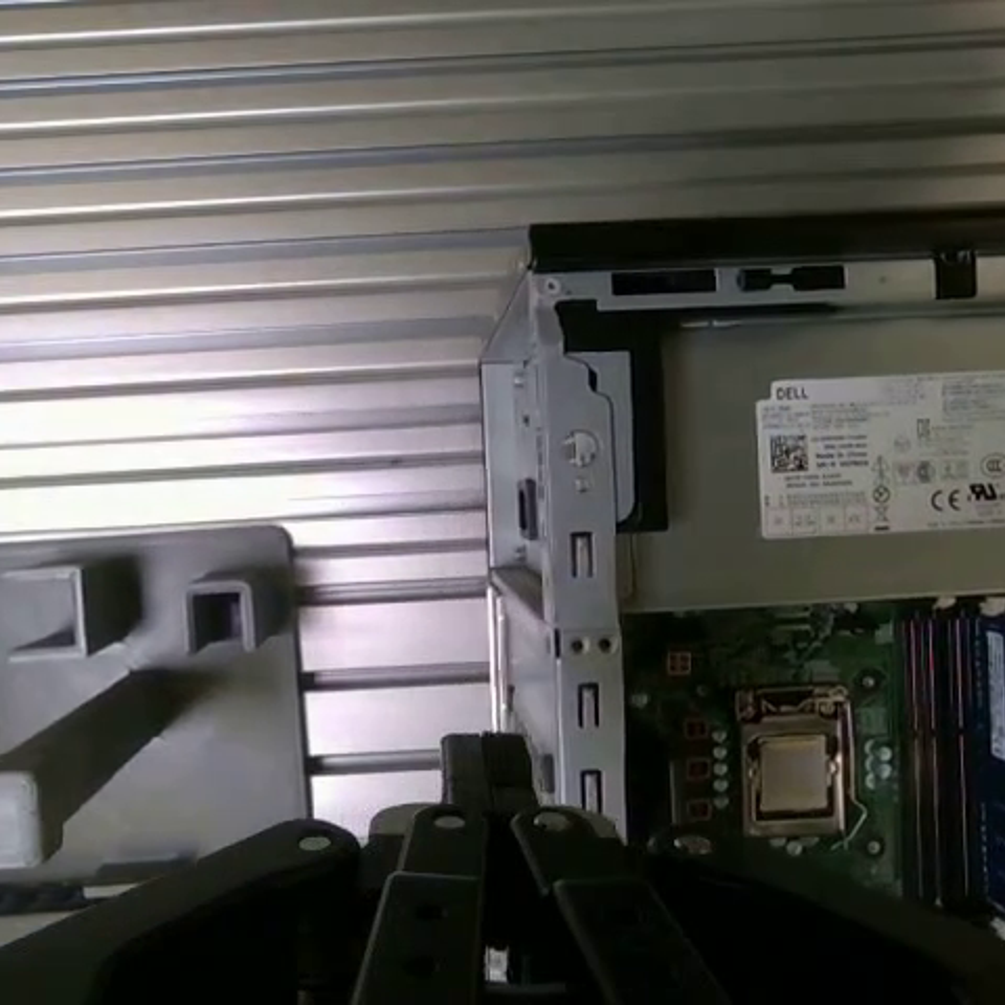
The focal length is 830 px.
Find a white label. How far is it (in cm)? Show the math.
Position in the image: (920, 451)
Opposite edges: (895, 378), (902, 530)
Span in the image = sqrt((902 - 895)**2 + (530 - 378)**2) = 152 px
Real span ~ 4.1 cm
Depth = focal length * real span / span in the image = 830 * 4.1 / 152 = 22.4 cm
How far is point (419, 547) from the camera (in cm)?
37.9
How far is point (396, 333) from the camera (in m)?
0.375
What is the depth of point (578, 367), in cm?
20.7
